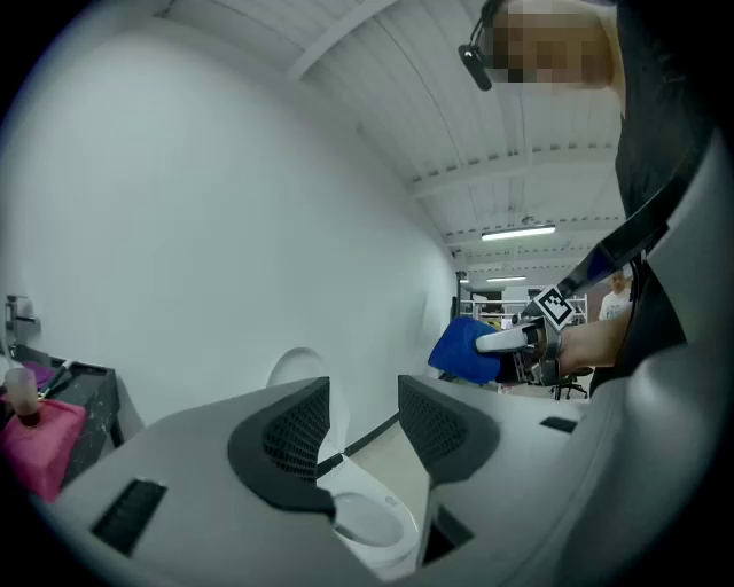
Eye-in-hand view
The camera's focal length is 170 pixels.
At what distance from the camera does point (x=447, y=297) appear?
2.57 metres

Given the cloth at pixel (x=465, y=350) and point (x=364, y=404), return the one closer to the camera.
The cloth at pixel (x=465, y=350)

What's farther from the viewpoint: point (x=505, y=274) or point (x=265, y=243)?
Point (x=505, y=274)

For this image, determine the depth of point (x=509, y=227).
2.16 metres

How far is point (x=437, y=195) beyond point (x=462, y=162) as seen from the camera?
0.52 metres

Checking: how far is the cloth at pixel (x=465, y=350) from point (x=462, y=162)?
1.98 metres

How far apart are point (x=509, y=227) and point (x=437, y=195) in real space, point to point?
1.39 metres

